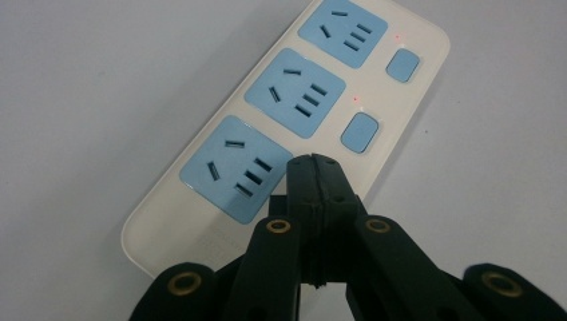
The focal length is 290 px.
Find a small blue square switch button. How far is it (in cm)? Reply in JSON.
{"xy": [361, 130], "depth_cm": 12.6}
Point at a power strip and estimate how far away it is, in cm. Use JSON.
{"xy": [325, 99], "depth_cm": 12.8}
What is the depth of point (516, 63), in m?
0.178
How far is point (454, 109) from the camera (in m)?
0.165
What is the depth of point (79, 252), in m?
0.131
